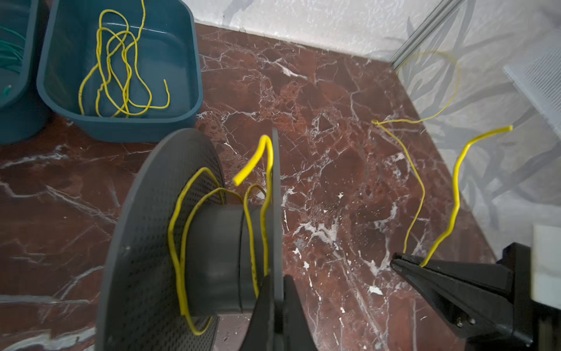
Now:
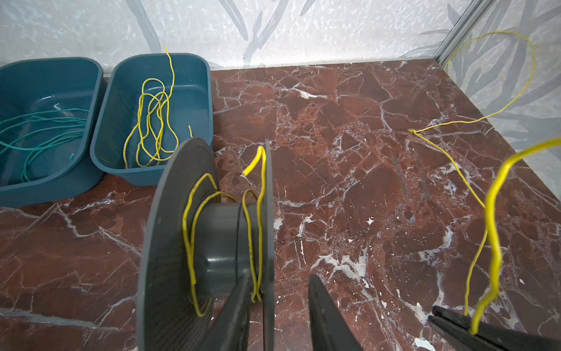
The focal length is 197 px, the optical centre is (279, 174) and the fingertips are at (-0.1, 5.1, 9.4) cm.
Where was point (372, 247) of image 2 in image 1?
[341, 217]
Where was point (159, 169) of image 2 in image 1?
[128, 125]
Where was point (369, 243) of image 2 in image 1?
[339, 213]
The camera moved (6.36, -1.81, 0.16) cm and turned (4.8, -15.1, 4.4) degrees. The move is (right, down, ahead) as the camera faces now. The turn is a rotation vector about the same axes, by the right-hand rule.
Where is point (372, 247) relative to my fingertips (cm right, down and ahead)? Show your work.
In image 1: (341, 217)
Lens distortion: small
Without the rotation = (341, 217) rotated by (-4.8, 15.1, -4.4) degrees = (412, 234)
Parallax in x = 412 - 372 = 40 px
Pixels from centre = 412 - 279 = 133 px
Depth = (focal length × move right - pixels from centre × move ahead) / parallax = (197 × 6.36 - 133 × 0.16) / 40 = (1252.92 - 21.28) / 40 = 1231.64 / 40 = 30.8 cm
Right of the camera ≈ 14.5 cm
Down from the camera ≈ 10.6 cm
From the fingertips = (right, down, depth) - fingertips = (14.5, 10.6, 30.8) - (-0.1, 5.1, 9.4) = (14.6, 5.5, 21.4) cm
If I closed now, would that point be between the fingertips? no
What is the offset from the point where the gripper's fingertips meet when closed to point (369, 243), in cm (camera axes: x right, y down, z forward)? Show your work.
In image 1: (339, 213)
Lens distortion: small
Without the rotation = (339, 213) rotated by (-4.8, 15.1, -4.4) degrees = (409, 229)
Parallax in x = 409 - 369 = 40 px
Pixels from centre = 409 - 279 = 130 px
Depth = (focal length × move right - pixels from centre × move ahead) / parallax = (197 × 6.36 - 130 × 0.16) / 40 = (1252.92 - 20.8) / 40 = 1232.12 / 40 = 30.8 cm
Right of the camera ≈ 14.1 cm
Down from the camera ≈ 10.0 cm
From the fingertips = (right, down, depth) - fingertips = (14.1, 10.0, 30.8) - (-0.1, 5.1, 9.4) = (14.2, 4.9, 21.4) cm
If I closed now, would that point be between the fingertips? no
